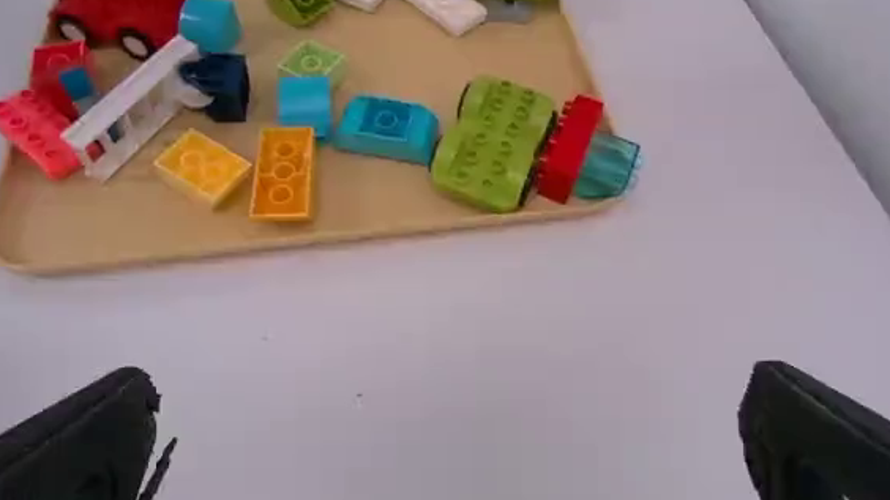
Find the left/right offset of the tan tray located at (73, 224) relative to the tips of the gripper. [mm]
Answer:
left: 220
Should the TCP slide left or right to align with the yellow block located at (196, 164)?
Answer:
left
find the forward offset of the tan tray located at (73, 224) from the fingertips along the approach axis
[mm]
Answer:
237
Would a 500 millimeters advance of the TCP along its approach vector fall short of the yellow block located at (196, 164)?
Answer:
no
